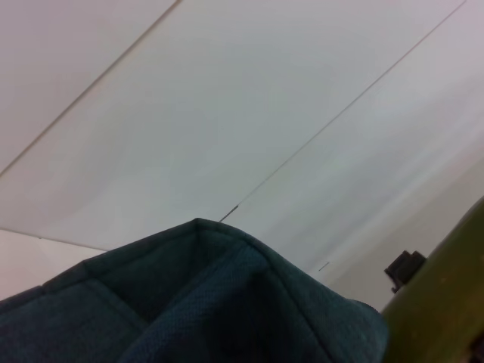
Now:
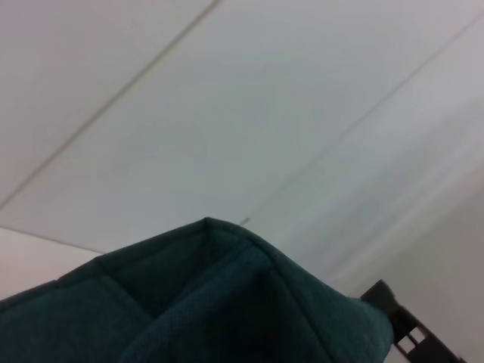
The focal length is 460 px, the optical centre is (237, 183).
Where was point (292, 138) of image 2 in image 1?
[278, 122]
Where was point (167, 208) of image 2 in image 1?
[150, 198]
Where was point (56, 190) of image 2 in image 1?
[28, 184]
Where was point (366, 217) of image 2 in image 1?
[356, 199]
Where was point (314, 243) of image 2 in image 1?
[304, 227]
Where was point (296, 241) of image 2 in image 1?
[286, 226]
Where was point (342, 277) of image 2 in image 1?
[333, 260]
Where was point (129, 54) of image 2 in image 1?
[99, 37]
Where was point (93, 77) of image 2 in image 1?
[60, 62]
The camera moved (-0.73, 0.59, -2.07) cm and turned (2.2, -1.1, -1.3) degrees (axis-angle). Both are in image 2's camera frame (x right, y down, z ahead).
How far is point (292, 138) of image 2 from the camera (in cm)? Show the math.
Match in image 1: (278, 122)
Lens distortion: small
Corrected for the turn = (278, 122) rotated by (-2.2, 1.1, 1.3) degrees = (288, 141)
Disparity in x = 288 - 292 = -4 px, too small to triangulate
Estimated depth ≈ 60.6 cm
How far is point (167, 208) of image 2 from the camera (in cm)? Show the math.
Match in image 1: (150, 198)
Lens distortion: small
Corrected for the turn = (150, 198) rotated by (-2.2, 1.1, 1.3) degrees = (158, 214)
Disparity in x = 158 - 167 = -9 px, too small to triangulate
Estimated depth ≈ 57.1 cm
